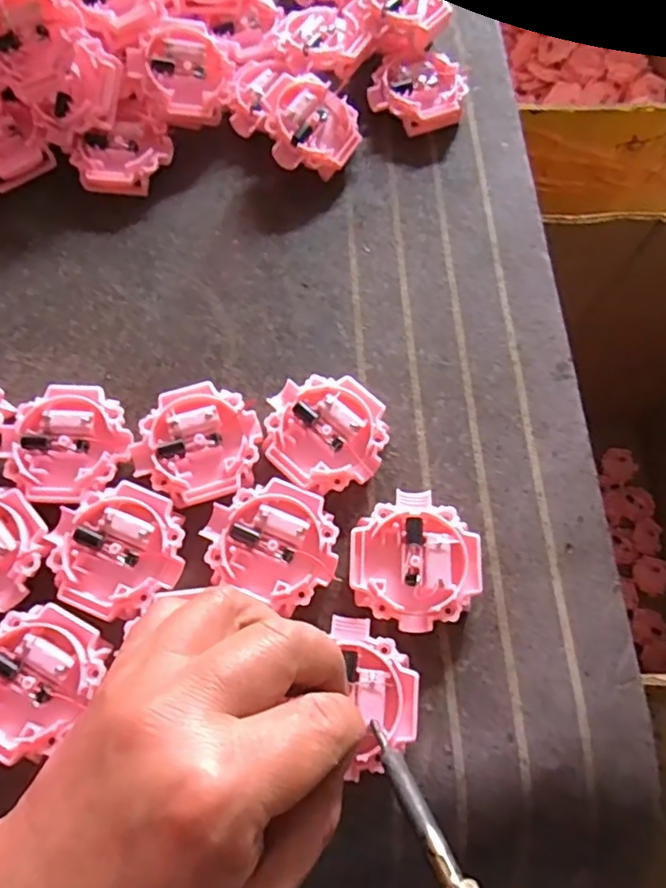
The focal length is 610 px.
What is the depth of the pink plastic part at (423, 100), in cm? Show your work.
Edges: (366, 92), (468, 92)
Actual span ≈ 5.8 cm
Apparent span = 468 - 366 = 102 px
Depth = focal length · actual span / apparent span = 610 · 5.8 / 102 = 34.7 cm
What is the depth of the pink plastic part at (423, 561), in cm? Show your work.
Edges: (415, 493), (415, 634)
Actual span ≈ 5.8 cm
Apparent span = 634 - 493 = 141 px
Depth = focal length · actual span / apparent span = 610 · 5.8 / 141 = 25.1 cm
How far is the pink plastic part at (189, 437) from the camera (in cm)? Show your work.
Edges: (131, 451), (259, 451)
Actual span ≈ 5.6 cm
Apparent span = 259 - 131 = 128 px
Depth = focal length · actual span / apparent span = 610 · 5.6 / 128 = 26.7 cm
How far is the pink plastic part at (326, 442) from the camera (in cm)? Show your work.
Edges: (263, 438), (389, 438)
Actual span ≈ 5.6 cm
Apparent span = 389 - 263 = 126 px
Depth = focal length · actual span / apparent span = 610 · 5.6 / 126 = 27.1 cm
